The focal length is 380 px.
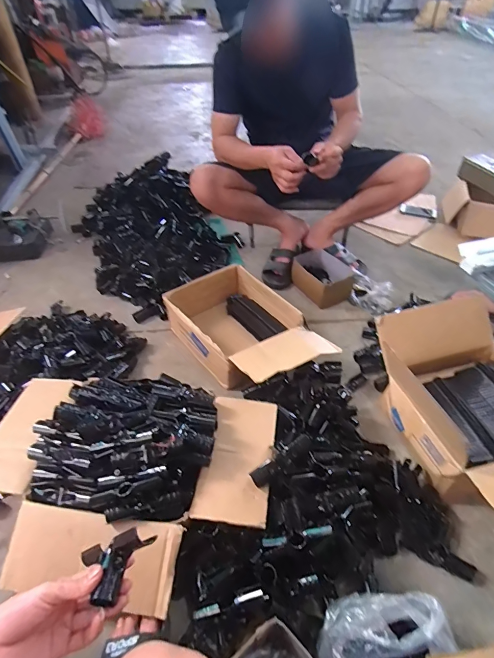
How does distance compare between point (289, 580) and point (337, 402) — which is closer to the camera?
point (289, 580)

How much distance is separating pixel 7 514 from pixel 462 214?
1776 mm

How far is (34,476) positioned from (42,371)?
1.028 ft

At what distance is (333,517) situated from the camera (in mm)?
670

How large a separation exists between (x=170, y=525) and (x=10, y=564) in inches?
11.29

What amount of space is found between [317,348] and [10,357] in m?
0.806

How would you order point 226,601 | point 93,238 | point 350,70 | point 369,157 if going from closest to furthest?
1. point 226,601
2. point 350,70
3. point 369,157
4. point 93,238

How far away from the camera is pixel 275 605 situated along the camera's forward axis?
0.624 meters

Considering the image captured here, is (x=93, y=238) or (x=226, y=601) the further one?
(x=93, y=238)

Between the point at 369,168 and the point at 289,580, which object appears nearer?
the point at 289,580

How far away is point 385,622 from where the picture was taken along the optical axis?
0.584 metres

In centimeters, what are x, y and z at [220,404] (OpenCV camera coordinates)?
(-5.9, 16.8, 86.0)

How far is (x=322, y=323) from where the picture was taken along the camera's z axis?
49.57 inches

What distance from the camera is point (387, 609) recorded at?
1.991 feet

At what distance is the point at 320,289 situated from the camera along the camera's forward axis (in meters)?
1.314

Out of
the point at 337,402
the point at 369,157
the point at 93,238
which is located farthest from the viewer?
the point at 93,238

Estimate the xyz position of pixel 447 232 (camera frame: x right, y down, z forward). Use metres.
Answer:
(0.830, -0.398, 1.590)

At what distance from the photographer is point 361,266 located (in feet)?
4.632

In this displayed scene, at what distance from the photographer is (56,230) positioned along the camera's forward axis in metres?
1.577

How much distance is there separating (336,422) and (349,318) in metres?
0.471

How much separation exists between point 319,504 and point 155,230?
1080mm

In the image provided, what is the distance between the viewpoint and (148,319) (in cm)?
126.1

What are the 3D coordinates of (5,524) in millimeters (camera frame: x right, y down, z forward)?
(-504, 408, 804)
